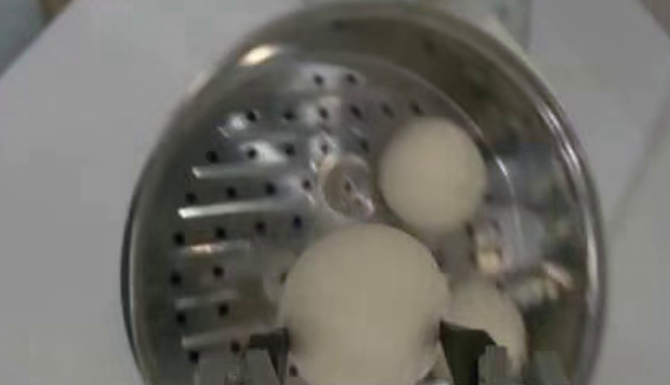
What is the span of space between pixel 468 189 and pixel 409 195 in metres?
0.04

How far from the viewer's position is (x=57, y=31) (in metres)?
0.44

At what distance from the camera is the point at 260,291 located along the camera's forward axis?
0.33 metres

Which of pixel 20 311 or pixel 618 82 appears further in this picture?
pixel 618 82

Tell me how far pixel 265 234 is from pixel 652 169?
0.56m

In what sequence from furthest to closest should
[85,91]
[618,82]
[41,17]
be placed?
1. [41,17]
2. [618,82]
3. [85,91]

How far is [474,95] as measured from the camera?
0.38 meters

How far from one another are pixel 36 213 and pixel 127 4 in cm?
19.2

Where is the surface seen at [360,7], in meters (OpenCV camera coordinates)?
(0.014, -0.101, 0.298)

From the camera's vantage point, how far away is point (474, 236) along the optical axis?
1.296 feet

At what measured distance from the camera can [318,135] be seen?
14.04 inches

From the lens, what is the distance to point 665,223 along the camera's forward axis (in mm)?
597

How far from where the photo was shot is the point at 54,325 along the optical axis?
41.2 cm

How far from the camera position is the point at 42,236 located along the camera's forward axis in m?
0.42

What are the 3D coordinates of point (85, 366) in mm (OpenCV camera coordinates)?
(-197, 137, 416)

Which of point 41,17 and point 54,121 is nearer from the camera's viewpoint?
point 54,121

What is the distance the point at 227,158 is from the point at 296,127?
5.0cm
